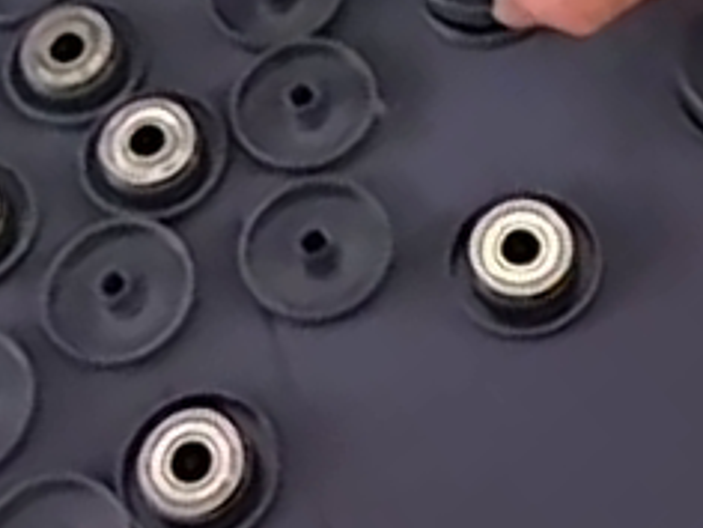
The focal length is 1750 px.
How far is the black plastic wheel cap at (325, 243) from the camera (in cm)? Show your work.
Opposite edges: (238, 251), (394, 251)
True span ≈ 3.5 cm
Span in the image = 394 − 238 = 156 px
Distance from the camera = focal length × true span ÷ span in the image = 1750 × 3.5 ÷ 156 = 39.3 cm
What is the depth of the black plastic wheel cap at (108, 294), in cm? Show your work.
Opposite edges: (41, 295), (195, 295)
True span ≈ 3.4 cm
Span in the image = 195 − 41 = 154 px
Distance from the camera = focal length × true span ÷ span in the image = 1750 × 3.4 ÷ 154 = 38.6 cm
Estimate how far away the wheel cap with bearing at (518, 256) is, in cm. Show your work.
Opposite edges: (453, 265), (600, 265)
True span ≈ 3.2 cm
Span in the image = 600 − 453 = 147 px
Distance from the camera = focal length × true span ÷ span in the image = 1750 × 3.2 ÷ 147 = 38.1 cm
